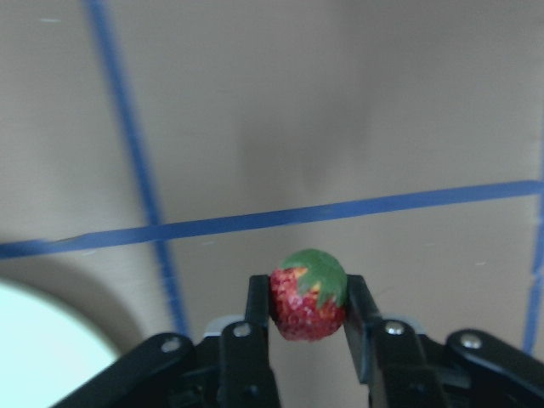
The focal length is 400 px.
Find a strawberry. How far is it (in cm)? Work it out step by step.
Location: (308, 284)
Edge pixels: (308, 249), (308, 340)
Apparent size = 340 - 249 = 91 px
Real size ≈ 3.1 cm
Distance = focal length * real size / apparent size = 400 * 3.1 / 91 = 13.6 cm
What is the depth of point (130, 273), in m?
0.21
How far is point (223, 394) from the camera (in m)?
0.08
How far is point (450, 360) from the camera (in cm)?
10.4
